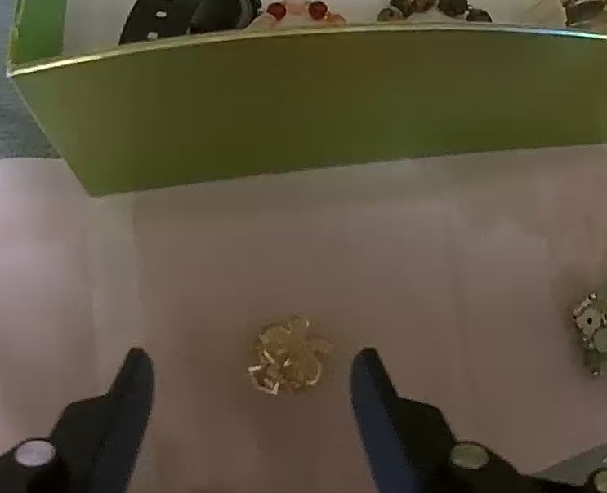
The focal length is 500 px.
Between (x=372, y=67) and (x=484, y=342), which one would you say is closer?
(x=372, y=67)

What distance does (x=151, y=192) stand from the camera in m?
0.161

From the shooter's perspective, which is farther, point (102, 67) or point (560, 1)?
point (560, 1)

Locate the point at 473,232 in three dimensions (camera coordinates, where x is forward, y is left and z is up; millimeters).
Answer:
(171, -60, 5)

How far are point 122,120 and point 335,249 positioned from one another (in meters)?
0.078

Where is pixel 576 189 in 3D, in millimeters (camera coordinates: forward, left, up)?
(182, -112, 22)

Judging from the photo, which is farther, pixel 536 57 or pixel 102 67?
pixel 536 57

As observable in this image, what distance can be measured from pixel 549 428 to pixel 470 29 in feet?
0.430

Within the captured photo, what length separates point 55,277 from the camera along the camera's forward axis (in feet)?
0.486

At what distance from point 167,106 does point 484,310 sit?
11.9 cm

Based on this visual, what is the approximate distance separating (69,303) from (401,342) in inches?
4.17

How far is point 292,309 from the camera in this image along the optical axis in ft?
0.508

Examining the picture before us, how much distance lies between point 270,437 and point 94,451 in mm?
76

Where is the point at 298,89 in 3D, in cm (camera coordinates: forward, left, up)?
(12.2, 0.1, 3.9)

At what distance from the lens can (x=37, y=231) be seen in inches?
5.96

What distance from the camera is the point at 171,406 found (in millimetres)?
142

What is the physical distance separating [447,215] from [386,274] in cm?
3.2

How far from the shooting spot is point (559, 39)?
0.373 ft

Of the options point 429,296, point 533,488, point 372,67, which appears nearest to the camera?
point 533,488

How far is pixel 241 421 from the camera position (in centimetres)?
14.3

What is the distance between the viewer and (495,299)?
164 mm

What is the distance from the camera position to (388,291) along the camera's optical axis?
0.526 ft

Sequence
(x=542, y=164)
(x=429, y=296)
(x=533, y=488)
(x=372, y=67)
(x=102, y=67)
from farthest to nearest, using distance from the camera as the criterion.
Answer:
(x=542, y=164)
(x=429, y=296)
(x=372, y=67)
(x=102, y=67)
(x=533, y=488)
